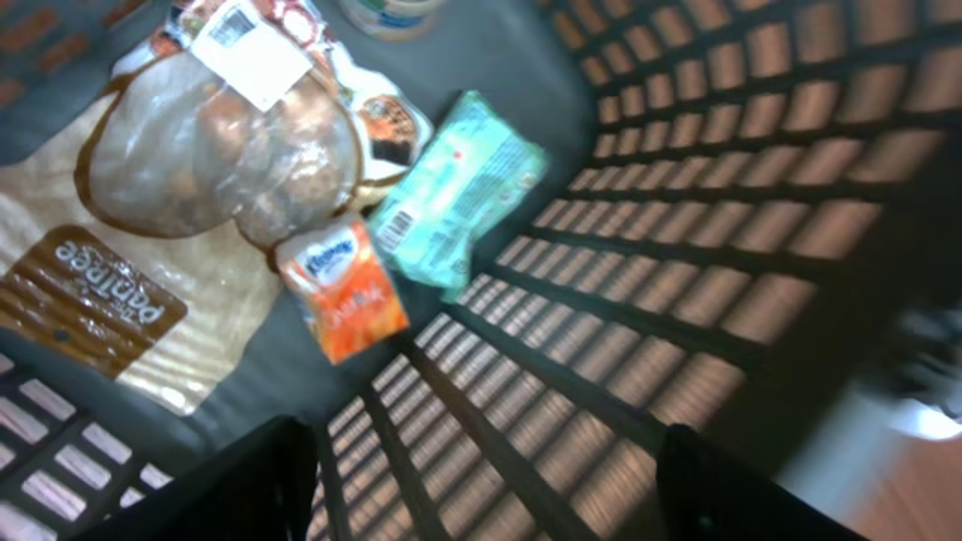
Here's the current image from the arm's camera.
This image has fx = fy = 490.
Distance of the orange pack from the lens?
10.3 inches
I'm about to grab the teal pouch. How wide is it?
2.4 inches
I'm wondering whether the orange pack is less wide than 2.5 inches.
yes
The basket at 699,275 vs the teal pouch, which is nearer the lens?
the basket
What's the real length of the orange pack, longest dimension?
2.9 inches
